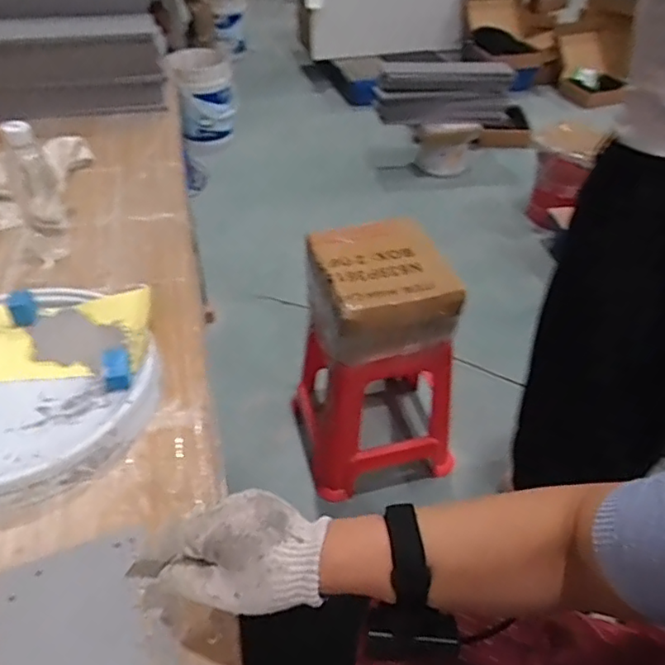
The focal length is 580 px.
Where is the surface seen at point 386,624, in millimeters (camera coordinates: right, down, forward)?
(41, 220, 436)

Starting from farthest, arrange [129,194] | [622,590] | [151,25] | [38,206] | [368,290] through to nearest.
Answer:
[151,25] > [368,290] > [129,194] > [38,206] > [622,590]

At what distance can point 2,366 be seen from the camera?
0.67 m

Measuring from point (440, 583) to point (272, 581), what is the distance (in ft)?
0.39

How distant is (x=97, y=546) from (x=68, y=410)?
0.16m

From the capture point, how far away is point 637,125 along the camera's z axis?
85.0 centimetres

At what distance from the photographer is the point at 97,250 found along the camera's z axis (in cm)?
88.8

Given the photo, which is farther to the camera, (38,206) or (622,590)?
(38,206)

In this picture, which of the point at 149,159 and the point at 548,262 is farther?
the point at 548,262

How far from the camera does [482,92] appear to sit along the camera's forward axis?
8.333ft

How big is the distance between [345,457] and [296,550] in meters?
0.98

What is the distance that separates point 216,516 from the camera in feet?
1.38

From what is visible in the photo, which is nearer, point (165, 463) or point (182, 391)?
point (165, 463)

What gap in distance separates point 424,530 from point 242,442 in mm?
1216

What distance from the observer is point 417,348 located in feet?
3.96

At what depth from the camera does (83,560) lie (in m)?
0.52

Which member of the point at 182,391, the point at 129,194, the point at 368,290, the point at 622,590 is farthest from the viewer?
the point at 368,290

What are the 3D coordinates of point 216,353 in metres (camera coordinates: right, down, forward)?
(-0.338, 0.063, 1.697)

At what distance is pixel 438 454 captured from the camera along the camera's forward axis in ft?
4.76

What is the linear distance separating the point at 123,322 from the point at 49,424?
15.2 centimetres

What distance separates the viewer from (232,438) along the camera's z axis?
5.197ft

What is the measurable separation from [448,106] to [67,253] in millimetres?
2112

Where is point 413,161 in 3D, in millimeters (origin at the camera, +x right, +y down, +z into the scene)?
(381, -803, 2737)
